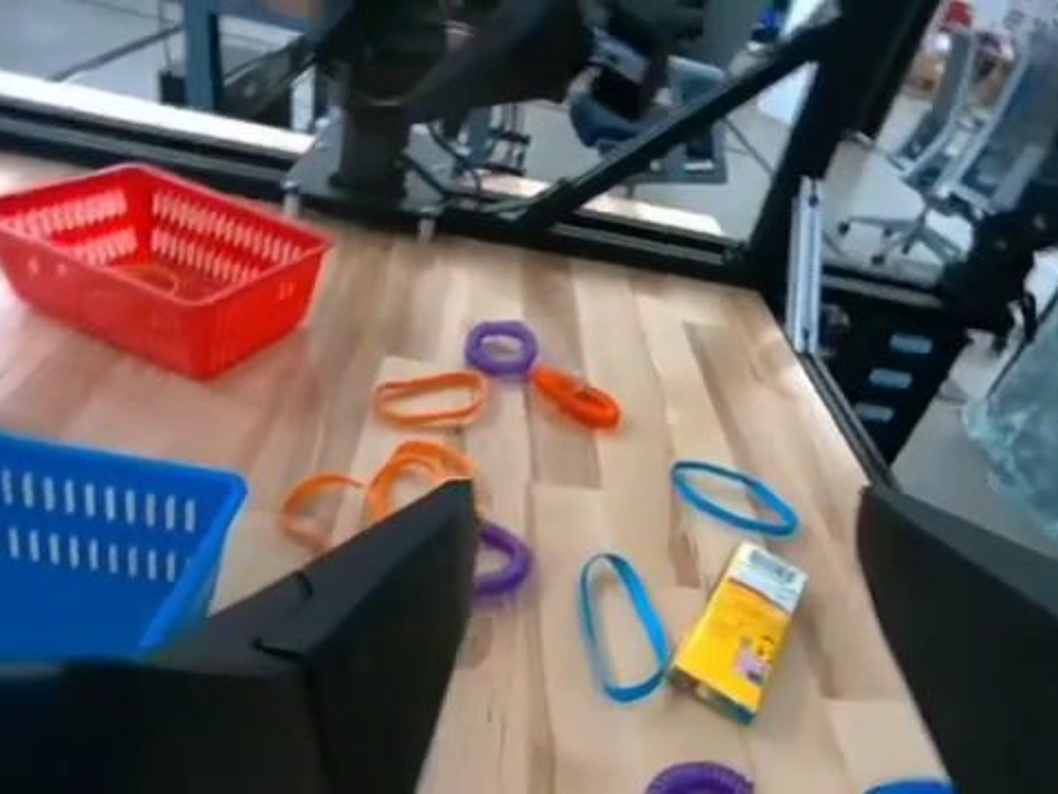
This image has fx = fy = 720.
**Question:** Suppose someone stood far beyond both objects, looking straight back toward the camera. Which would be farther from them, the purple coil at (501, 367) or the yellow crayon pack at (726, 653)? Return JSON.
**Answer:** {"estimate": "the yellow crayon pack"}

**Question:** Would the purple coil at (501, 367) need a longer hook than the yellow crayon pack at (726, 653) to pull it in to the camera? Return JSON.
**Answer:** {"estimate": "yes"}

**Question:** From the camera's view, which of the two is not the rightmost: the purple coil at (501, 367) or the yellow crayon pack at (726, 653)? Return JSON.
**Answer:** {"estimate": "the purple coil"}

